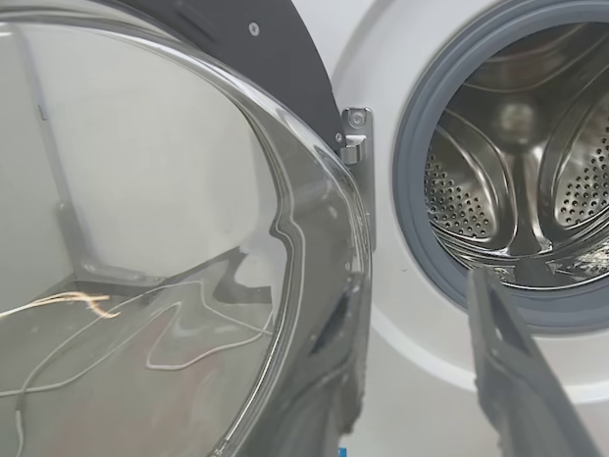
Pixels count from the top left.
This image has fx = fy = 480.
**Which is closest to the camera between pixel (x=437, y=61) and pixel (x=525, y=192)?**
Pixel (x=437, y=61).

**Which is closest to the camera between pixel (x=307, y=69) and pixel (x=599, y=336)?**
Pixel (x=307, y=69).

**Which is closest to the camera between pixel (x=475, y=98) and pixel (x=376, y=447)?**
Pixel (x=376, y=447).

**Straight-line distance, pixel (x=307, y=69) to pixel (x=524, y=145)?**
53.0 centimeters.

